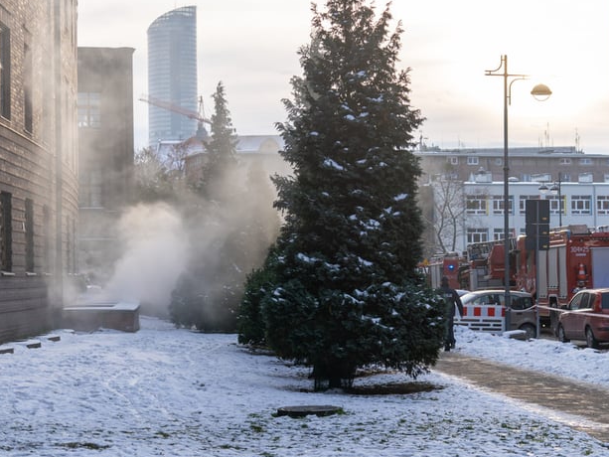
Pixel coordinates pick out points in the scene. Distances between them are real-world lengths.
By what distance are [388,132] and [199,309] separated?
2254 centimetres

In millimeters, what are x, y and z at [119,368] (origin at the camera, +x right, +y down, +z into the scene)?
(-3016, 2280, 18861)

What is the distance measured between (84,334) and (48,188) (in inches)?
157

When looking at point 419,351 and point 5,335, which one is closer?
point 419,351

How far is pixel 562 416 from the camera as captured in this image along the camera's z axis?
1402 cm

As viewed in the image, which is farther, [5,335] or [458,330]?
[458,330]

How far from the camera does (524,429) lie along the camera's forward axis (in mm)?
12204

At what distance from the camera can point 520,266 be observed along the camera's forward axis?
4376cm

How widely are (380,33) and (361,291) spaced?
159 inches

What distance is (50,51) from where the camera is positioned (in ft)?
102

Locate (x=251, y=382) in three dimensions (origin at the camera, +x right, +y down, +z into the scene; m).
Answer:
(-0.82, 2.42, 18.04)

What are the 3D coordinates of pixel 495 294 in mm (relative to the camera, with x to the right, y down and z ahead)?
(5991, 2076, 35949)

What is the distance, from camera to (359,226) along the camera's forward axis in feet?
55.2

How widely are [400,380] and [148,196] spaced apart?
54908 millimetres

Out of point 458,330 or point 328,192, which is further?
point 458,330

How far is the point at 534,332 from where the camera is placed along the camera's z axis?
112ft

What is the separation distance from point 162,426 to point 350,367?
509cm

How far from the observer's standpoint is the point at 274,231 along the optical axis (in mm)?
41139

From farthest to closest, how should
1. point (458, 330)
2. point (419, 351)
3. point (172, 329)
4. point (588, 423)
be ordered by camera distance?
point (172, 329) > point (458, 330) > point (419, 351) > point (588, 423)

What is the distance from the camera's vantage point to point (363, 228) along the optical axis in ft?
55.1

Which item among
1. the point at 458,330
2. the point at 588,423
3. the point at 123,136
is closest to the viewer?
the point at 588,423

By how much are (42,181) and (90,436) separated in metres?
18.2

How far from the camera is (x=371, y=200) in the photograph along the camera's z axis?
16.9 meters
